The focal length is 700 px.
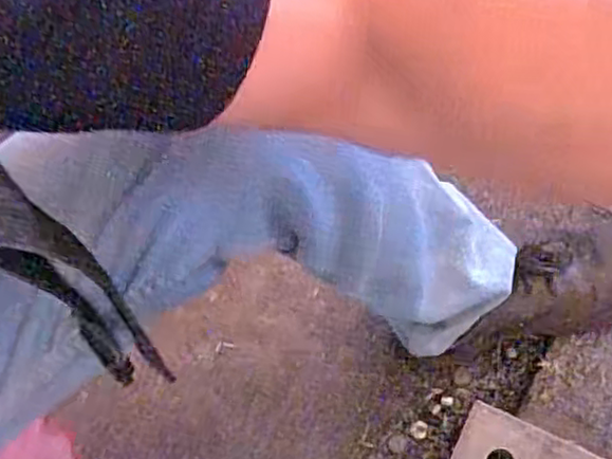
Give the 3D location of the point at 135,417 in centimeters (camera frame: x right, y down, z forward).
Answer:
(-17.2, 19.4, 73.4)

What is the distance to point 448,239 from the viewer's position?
50.6 cm

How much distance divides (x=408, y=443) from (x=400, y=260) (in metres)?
0.30

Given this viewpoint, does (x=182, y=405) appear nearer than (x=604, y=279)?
No

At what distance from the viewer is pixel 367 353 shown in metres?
0.75

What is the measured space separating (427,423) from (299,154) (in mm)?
443

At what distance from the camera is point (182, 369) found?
0.76 metres

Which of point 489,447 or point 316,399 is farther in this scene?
point 316,399

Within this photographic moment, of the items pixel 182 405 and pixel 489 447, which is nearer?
pixel 489 447

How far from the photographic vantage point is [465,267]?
20.99 inches

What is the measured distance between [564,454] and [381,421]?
192 millimetres

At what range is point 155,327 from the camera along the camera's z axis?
77.2cm

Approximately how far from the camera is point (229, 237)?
371 millimetres

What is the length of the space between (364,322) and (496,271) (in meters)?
0.23

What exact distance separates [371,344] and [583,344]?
0.22 m

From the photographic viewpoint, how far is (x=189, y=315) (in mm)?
774

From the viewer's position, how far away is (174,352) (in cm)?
76.2

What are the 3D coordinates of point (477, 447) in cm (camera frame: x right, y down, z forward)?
(15.2, 19.4, 60.5)

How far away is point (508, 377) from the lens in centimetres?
69.9

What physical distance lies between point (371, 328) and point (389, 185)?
0.37m

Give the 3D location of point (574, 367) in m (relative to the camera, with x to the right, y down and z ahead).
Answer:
(0.269, 0.139, 0.675)
